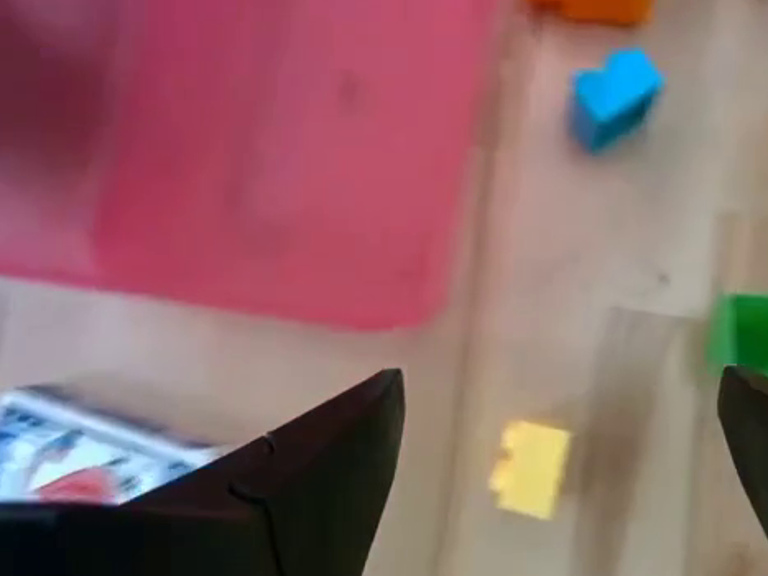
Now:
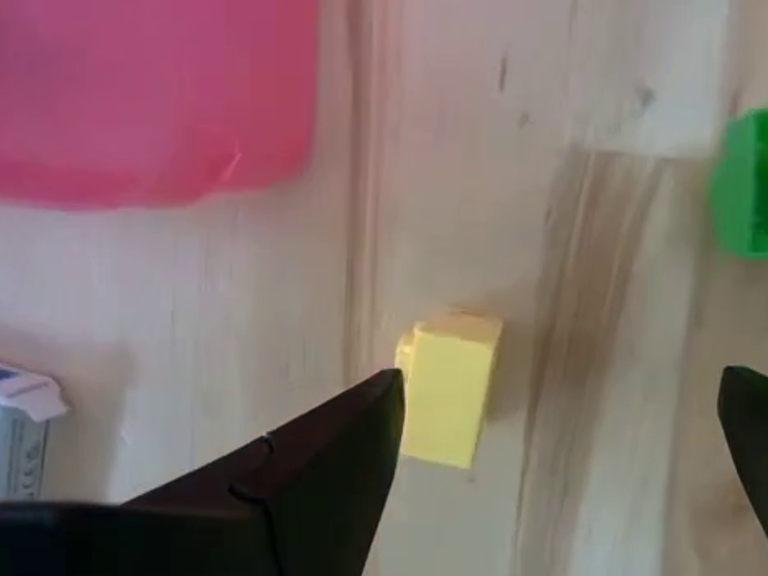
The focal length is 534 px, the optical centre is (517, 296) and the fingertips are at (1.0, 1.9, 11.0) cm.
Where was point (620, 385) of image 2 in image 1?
[648, 472]
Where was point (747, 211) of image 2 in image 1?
[730, 352]
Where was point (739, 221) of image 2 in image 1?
[726, 358]
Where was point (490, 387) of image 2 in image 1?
[563, 462]
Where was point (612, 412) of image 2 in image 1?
[642, 494]
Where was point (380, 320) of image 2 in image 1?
[481, 421]
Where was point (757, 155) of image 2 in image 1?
[734, 318]
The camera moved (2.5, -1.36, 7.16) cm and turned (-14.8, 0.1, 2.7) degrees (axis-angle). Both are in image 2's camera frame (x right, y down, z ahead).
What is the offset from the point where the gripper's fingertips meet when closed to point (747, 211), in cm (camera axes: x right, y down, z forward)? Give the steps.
Match in image 1: (730, 352)
Lens distortion: small
With the camera's turn undone = (730, 352) rotated by (14.8, -0.1, -2.7) degrees = (730, 203)
Disparity in x = 730 − 747 = -17 px
Pixels from centre = 730 − 517 = 213 px
Depth = (focal length × move right − pixels from centre × move ahead) / disparity = (534 × 2.5 − 213 × 7.16) / (-17) = (1335 − 1525.08) / (-17) = -190.08 / (-17) = 11.2 cm
Right of the camera = (x − centre x) × depth / focal length = (747 − 517) × 11.2 / 534 = 4.8 cm
Down from the camera = (y − centre y) × depth / focal length = (211 − 296) × 11.2 / 534 = -1.8 cm
Offset = (right, down, depth) − fingertips = (4.8, -1.8, 11.2) − (1.0, 1.9, 11.0) = (3.8, -3.7, 0.2) cm
Would the fingertips close on that exact spot? no
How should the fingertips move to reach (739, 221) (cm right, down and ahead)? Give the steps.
Match in image 1: (726, 358)
Lens distortion: small, but the point shifts too little to triangulate reliably
Depth by eye ≈ 11.8 cm
Right of the camera = (x − centre x) × depth / focal length = (739 − 517) × 11.8 / 534 = 4.9 cm
Down from the camera = (y − centre y) × depth / focal length = (221 − 296) × 11.8 / 534 = -1.7 cm
Offset = (right, down, depth) − fingertips = (4.9, -1.7, 11.8) − (1.0, 1.9, 11.0) = (3.9, -3.6, 0.8) cm
Would the fingertips close on that exact spot? no
